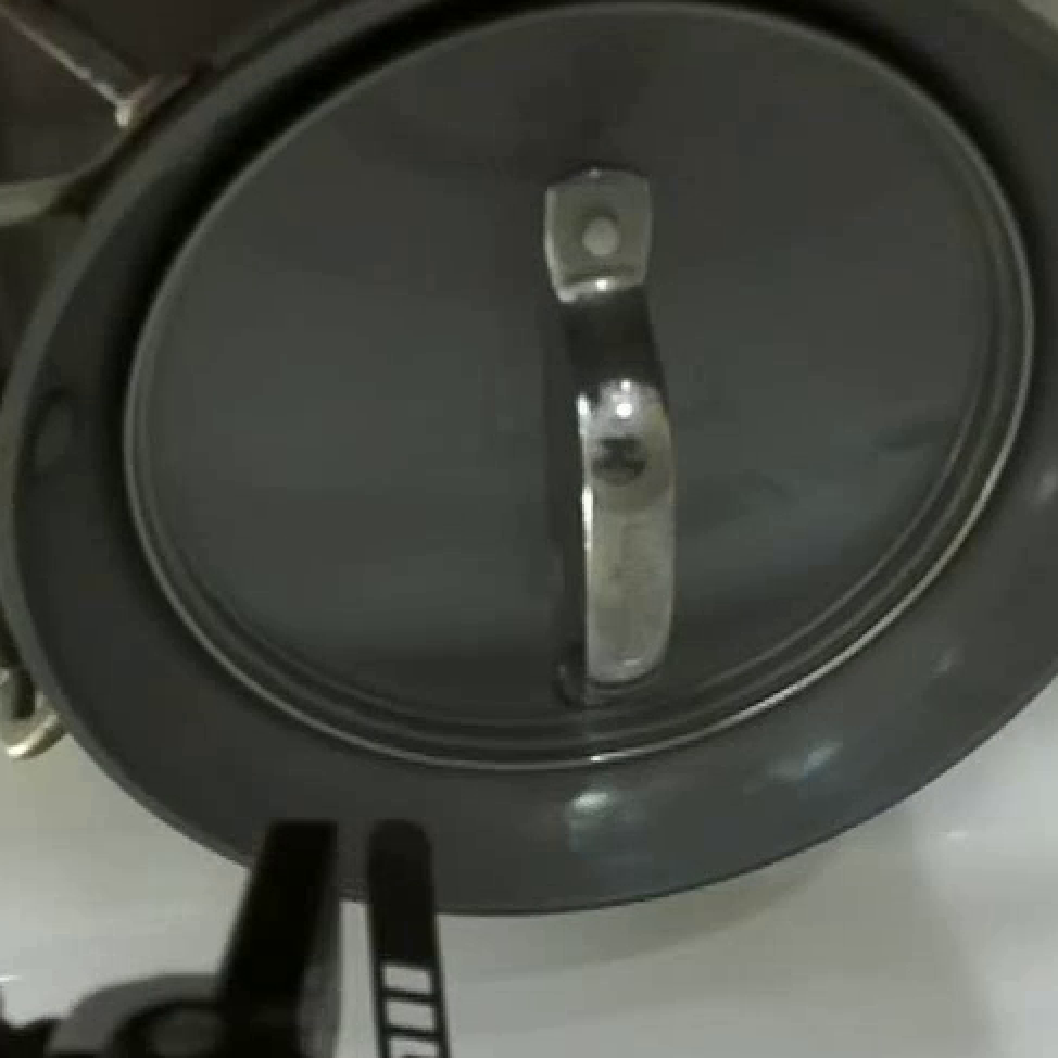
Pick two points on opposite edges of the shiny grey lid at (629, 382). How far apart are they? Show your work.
Actual size: about 15.5 cm
Edge pixels: (131, 382), (1026, 382)
Size in the image = 1026 - 131 = 895 px
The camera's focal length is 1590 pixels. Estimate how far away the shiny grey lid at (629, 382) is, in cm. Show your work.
Depth = focal length * actual size / size in the image = 1590 * 15.5 / 895 = 27.5 cm
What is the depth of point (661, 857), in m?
0.34
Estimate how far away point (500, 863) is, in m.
0.35
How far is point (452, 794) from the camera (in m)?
0.34
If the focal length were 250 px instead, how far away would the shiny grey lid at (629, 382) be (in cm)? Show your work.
Depth = focal length * actual size / size in the image = 250 * 15.5 / 895 = 4.3 cm
